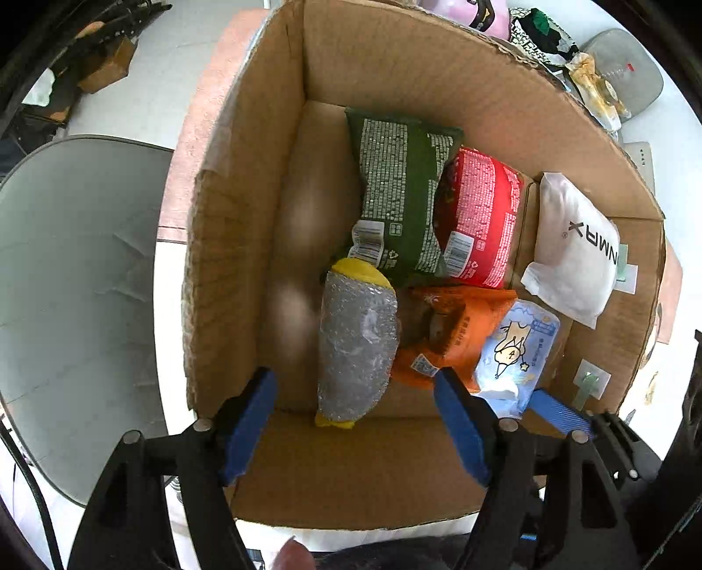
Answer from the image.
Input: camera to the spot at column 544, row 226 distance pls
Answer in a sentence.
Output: The z-distance from the camera to the spot at column 544, row 226 is 170 millimeters.
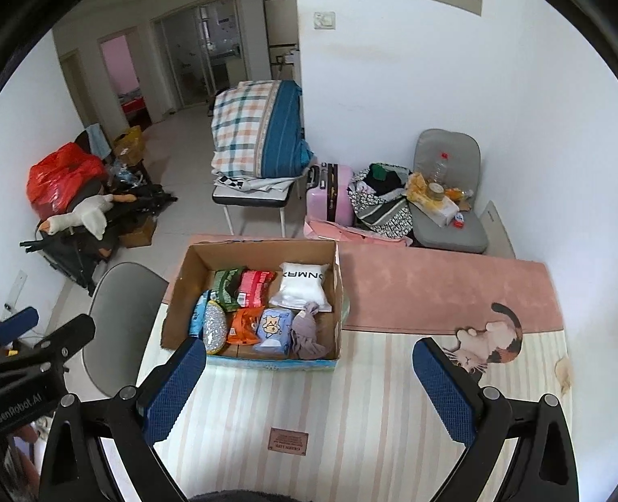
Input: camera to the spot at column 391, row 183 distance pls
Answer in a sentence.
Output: The z-distance from the camera to the spot at column 391, row 183 is 1217 millimeters.
